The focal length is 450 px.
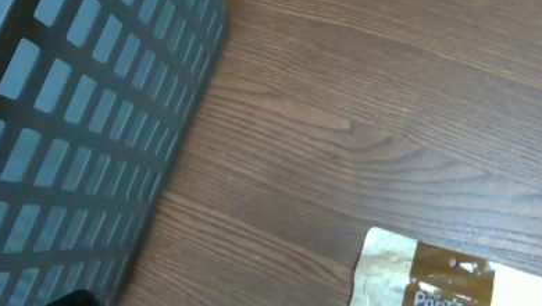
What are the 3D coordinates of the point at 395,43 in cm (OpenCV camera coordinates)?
(11.9, -10.4, 41.9)

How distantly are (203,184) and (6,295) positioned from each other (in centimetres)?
20.2

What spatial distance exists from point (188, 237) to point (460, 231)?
24.4 cm

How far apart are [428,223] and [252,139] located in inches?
7.02

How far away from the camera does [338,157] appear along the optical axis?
1.344ft

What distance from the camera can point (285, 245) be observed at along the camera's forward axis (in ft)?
1.33

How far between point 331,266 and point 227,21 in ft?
0.85

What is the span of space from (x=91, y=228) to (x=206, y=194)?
0.431 ft

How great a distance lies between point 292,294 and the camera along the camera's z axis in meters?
0.40

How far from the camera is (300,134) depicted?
42.2cm

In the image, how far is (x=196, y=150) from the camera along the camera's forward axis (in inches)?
17.33

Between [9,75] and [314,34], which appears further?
[314,34]

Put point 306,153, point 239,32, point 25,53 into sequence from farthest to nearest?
point 239,32 → point 306,153 → point 25,53

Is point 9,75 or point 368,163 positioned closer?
point 9,75

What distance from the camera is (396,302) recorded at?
0.35 metres

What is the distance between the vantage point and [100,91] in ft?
0.89

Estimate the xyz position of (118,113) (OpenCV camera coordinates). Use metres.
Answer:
(-0.093, -0.025, 0.297)

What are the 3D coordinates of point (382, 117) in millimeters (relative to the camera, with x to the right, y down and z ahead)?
(104, -33, 408)

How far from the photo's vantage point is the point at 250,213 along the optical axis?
417 millimetres

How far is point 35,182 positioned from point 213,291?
20.9 cm

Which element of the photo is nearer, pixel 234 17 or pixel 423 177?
pixel 423 177

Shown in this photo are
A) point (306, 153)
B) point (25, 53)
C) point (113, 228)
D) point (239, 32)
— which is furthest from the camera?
point (239, 32)

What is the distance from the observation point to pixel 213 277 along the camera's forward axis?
0.41 meters
